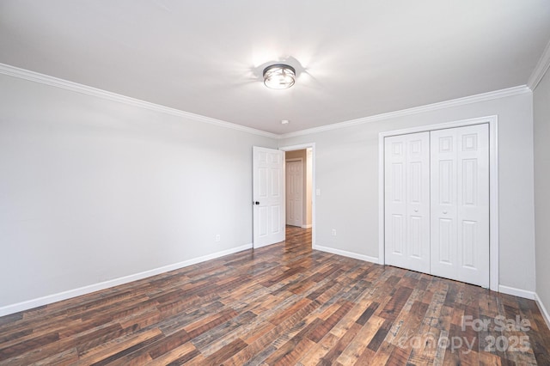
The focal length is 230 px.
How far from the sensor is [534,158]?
8.62ft

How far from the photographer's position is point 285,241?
17.5 feet

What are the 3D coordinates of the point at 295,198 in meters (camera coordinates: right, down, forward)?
(0.65, 0.48, 7.36)

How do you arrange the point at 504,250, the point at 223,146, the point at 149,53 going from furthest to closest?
1. the point at 223,146
2. the point at 504,250
3. the point at 149,53

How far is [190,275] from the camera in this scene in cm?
337

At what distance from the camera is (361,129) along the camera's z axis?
404 cm

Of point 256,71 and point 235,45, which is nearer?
point 235,45

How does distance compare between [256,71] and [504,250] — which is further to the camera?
[504,250]

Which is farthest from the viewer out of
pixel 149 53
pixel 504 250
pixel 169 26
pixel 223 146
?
pixel 223 146

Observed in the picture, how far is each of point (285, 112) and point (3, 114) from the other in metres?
3.25

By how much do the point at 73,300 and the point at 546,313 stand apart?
5013 mm

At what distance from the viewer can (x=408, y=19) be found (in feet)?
5.25

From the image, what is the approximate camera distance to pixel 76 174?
2.73 metres

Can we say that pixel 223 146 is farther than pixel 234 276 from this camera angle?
Yes

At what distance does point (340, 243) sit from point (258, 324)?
2.53m

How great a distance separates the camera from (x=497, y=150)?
9.39 feet

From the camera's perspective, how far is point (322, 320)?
7.42ft

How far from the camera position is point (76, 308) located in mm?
2500

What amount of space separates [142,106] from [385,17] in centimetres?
314

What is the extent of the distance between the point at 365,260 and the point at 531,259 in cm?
197

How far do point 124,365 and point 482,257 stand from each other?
4.05m

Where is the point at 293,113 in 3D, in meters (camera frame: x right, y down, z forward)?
(0.30, -1.13, 3.73)

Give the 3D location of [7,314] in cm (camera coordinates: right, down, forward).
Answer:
(-273, 134, 233)
